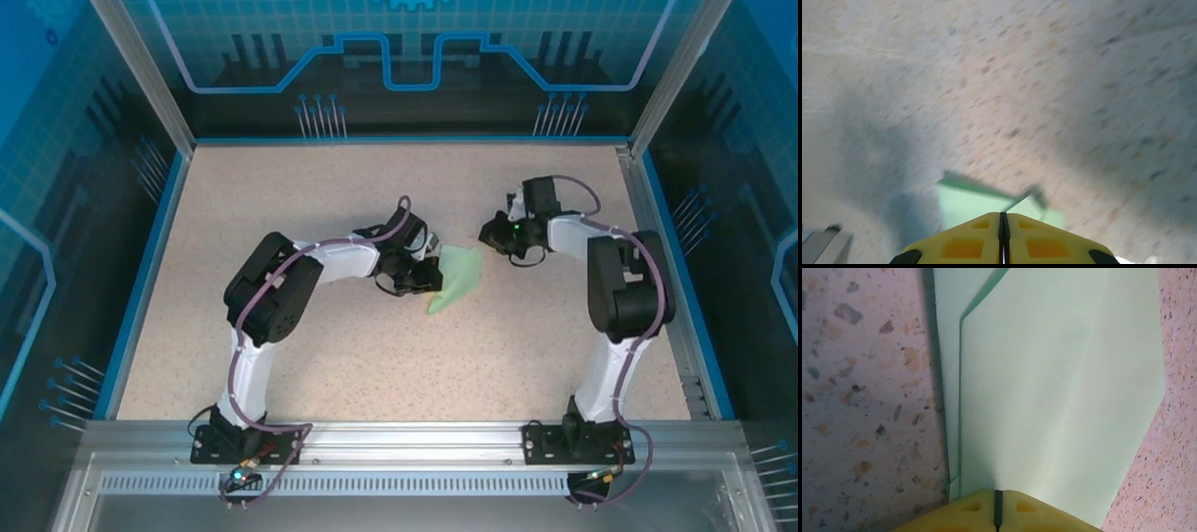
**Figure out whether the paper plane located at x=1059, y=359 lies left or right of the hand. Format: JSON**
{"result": "right"}

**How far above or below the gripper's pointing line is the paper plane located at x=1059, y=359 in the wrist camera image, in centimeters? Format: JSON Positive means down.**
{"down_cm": -3.7}

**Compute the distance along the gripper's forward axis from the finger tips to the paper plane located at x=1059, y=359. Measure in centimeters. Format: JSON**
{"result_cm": 2.4}

